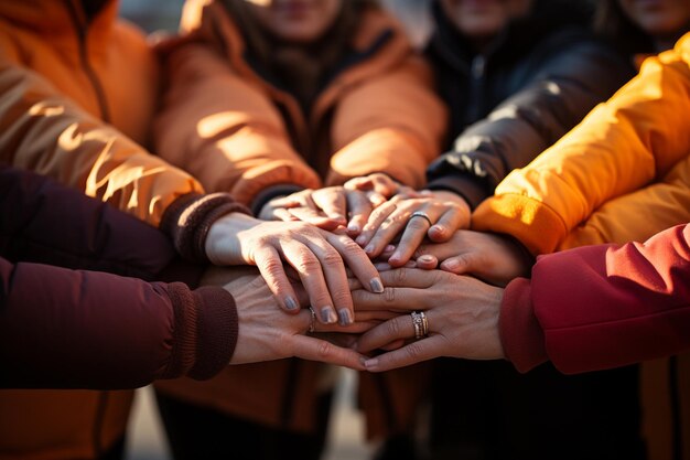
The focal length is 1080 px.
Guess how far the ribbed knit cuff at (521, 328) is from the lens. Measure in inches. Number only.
41.0
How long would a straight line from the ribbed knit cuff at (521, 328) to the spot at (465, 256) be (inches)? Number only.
4.4
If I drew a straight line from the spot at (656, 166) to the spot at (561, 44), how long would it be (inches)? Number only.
13.0
